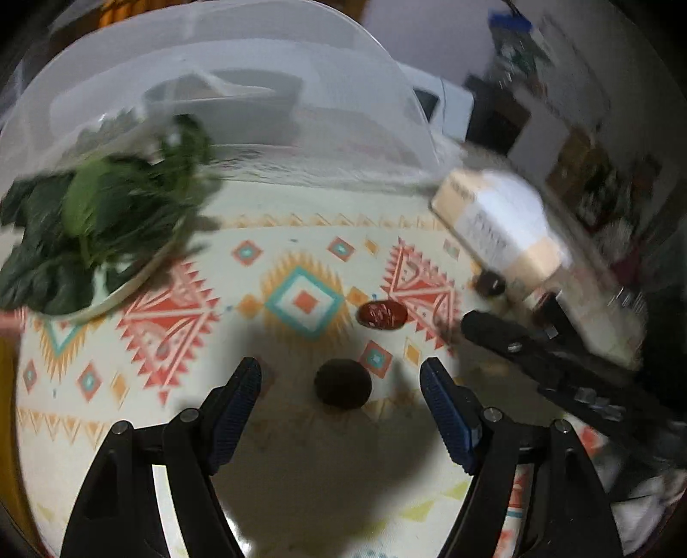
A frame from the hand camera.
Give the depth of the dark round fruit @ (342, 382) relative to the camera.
12.3 centimetres
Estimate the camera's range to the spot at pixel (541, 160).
161.5 centimetres
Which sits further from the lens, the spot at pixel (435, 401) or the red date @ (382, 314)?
the red date @ (382, 314)
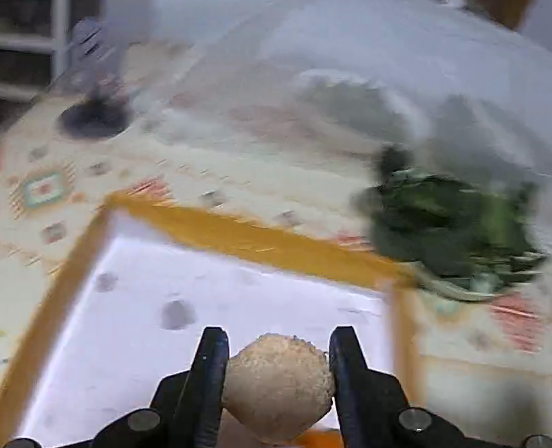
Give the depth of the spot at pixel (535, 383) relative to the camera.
31.2 centimetres
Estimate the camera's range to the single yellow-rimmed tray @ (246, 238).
31.7 centimetres
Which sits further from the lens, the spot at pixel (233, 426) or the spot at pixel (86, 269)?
the spot at pixel (86, 269)
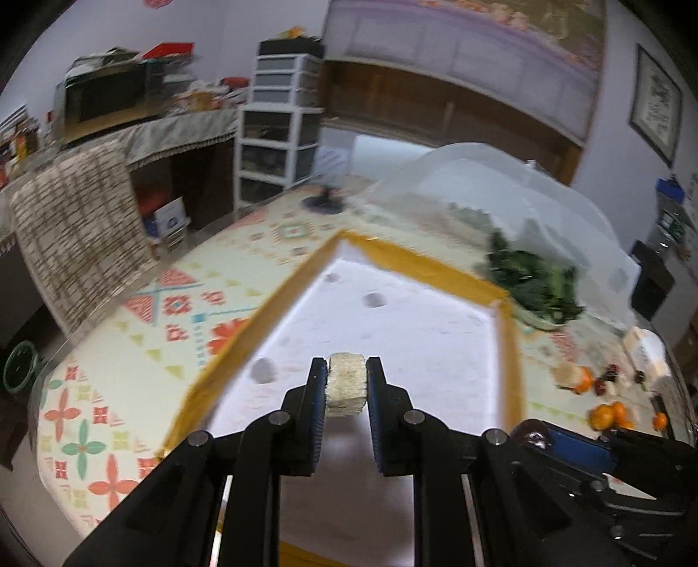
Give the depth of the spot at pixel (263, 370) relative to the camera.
21.1 centimetres
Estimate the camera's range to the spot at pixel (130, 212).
60.0 centimetres
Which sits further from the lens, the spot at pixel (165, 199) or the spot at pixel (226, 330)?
the spot at pixel (165, 199)
